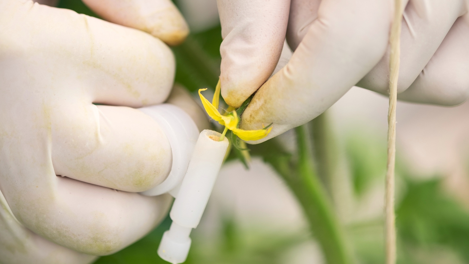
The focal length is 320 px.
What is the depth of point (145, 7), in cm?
9.7
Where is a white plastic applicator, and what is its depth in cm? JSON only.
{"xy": [185, 175], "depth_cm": 8.8}
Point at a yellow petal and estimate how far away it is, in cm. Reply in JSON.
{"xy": [251, 134], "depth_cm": 8.2}
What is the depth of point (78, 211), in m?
0.09
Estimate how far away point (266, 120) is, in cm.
8.2
